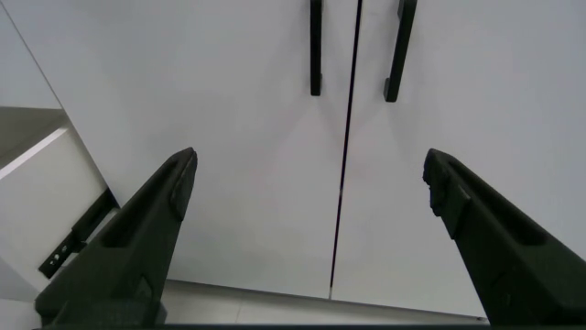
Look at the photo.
**What distance separates point [495, 98] from the camera? Roughly is fine.**
Roughly 300 millimeters.

**How far do you reckon point [92, 56] is from point [350, 309]? Roughly is fine.**
Best guess: 631 millimeters.

**What distance separates point [394, 184] from the camera? Roughly is fine.**
Depth: 391 millimeters.

**Which of these is closer to the viewer: point [350, 309] or point [184, 39]?**
The closer one is point [184, 39].

**how far away is point [536, 207] from the camera in this shot
Roughly is fine.**
I'd estimate 381 millimeters.

